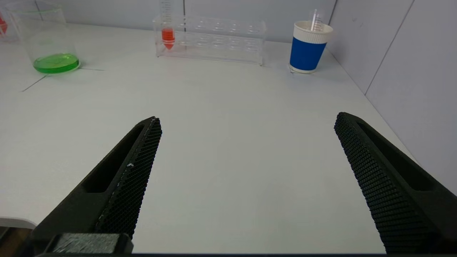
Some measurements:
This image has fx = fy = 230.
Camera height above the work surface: 0.212 meters.
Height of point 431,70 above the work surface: 0.100 meters.
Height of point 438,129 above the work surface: 0.049 meters.
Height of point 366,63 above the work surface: 0.048 meters.
